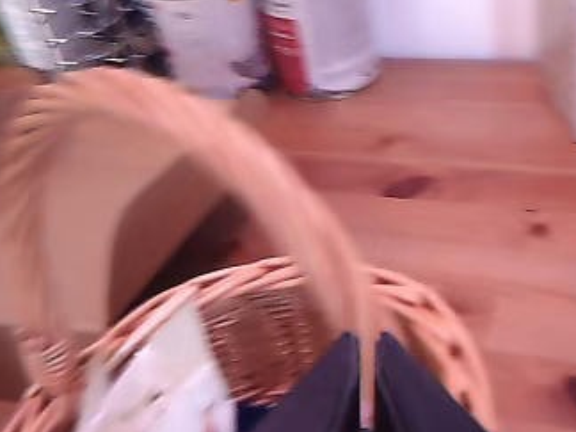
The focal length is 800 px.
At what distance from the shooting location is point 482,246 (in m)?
0.530

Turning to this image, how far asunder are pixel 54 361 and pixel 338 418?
26.0 cm

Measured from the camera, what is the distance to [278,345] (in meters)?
0.391

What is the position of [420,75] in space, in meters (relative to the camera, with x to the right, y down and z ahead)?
(0.125, -0.133, 0.747)

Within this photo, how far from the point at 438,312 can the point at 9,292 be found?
274 mm

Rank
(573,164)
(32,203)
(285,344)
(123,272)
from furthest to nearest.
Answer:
(573,164)
(123,272)
(285,344)
(32,203)

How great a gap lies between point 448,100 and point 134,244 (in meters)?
0.355

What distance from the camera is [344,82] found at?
738 mm

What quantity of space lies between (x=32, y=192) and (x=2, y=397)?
0.849 ft

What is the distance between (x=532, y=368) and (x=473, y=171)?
0.202m

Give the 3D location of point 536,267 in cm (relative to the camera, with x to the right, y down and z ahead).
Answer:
(15.8, 3.3, 50.3)

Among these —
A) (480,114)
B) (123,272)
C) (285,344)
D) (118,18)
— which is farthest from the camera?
(118,18)

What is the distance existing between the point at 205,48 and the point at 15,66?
25.2 centimetres

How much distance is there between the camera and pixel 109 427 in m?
0.317

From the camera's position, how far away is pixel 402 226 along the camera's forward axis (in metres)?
0.566

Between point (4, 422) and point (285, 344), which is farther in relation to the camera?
point (4, 422)

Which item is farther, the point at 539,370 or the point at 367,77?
the point at 367,77

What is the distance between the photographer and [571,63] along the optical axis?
1.906 ft

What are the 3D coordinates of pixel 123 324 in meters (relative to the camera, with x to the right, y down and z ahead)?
(-0.072, 0.047, 0.362)

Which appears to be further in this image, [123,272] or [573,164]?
[573,164]

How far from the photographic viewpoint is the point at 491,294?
19.38 inches

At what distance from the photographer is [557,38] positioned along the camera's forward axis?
1.989 ft

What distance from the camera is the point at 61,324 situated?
1.131 ft
